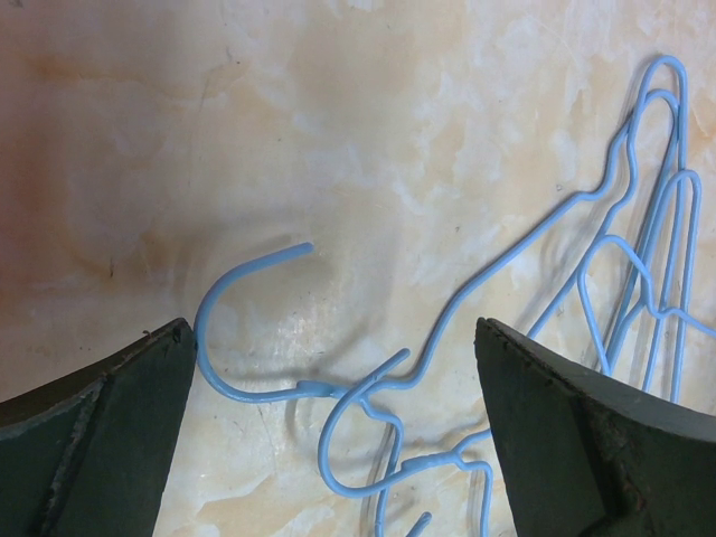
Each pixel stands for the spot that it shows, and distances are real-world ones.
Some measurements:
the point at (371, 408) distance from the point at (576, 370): 0.116 m
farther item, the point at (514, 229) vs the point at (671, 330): The point at (671, 330)
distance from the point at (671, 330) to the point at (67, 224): 0.334 m
